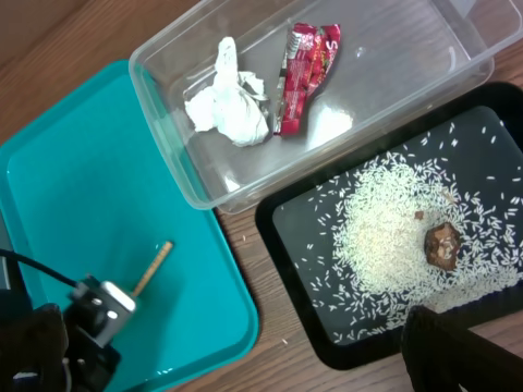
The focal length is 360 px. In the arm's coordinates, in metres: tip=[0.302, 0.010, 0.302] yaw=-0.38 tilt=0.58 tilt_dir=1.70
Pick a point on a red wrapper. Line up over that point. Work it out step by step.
Red wrapper: at (314, 41)
Spot straight below the gripper: (318, 244)
Error right in the image: about 0.000 m
Error up in the image: about 0.218 m
Image right, in the arm's axes = (cos(yaw), sin(yaw)) = (cos(-0.38), sin(-0.38)) = (0.929, -0.371)
Image up, in the arm's axes = (-sin(yaw), cos(yaw)) = (0.371, 0.929)
Move = error right * image right + error up * image up = 0.000 * (0.929, -0.371) + 0.218 * (0.371, 0.929) = (0.081, 0.203) m
Target = tip + move = (0.302, 0.010) + (0.081, 0.203) = (0.383, 0.213) m
Distance to move = sqrt(0.081^2 + 0.203^2) = 0.219 m
Already lined up (within 0.02 m)? 0.219 >= 0.02, so no
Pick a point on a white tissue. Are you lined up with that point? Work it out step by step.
White tissue: at (221, 108)
Spot straight below the gripper: (318, 244)
Error right in the image: about -0.101 m
Error up in the image: about 0.150 m
Image right, in the arm's axes = (cos(yaw), sin(yaw)) = (cos(-0.38), sin(-0.38)) = (0.929, -0.371)
Image up, in the arm's axes = (-sin(yaw), cos(yaw)) = (0.371, 0.929)
Move = error right * image right + error up * image up = -0.101 * (0.929, -0.371) + 0.150 * (0.371, 0.929) = (-0.038, 0.177) m
Target = tip + move = (0.302, 0.010) + (-0.038, 0.177) = (0.264, 0.187) m
Distance to move = sqrt((-0.038)^2 + 0.177^2) = 0.181 m
Lined up (within 0.02 m)? 0.181 >= 0.02, so no
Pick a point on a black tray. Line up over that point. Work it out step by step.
Black tray: at (498, 101)
Spot straight below the gripper: (318, 244)
Error right in the image: about 0.170 m
Error up in the image: about 0.140 m
Image right, in the arm's axes = (cos(yaw), sin(yaw)) = (cos(-0.38), sin(-0.38)) = (0.929, -0.371)
Image up, in the arm's axes = (-sin(yaw), cos(yaw)) = (0.371, 0.929)
Move = error right * image right + error up * image up = 0.170 * (0.929, -0.371) + 0.140 * (0.371, 0.929) = (0.210, 0.067) m
Target = tip + move = (0.302, 0.010) + (0.210, 0.067) = (0.512, 0.077) m
Distance to move = sqrt(0.210^2 + 0.067^2) = 0.220 m
Already lined up (within 0.02 m)? 0.220 >= 0.02, so no
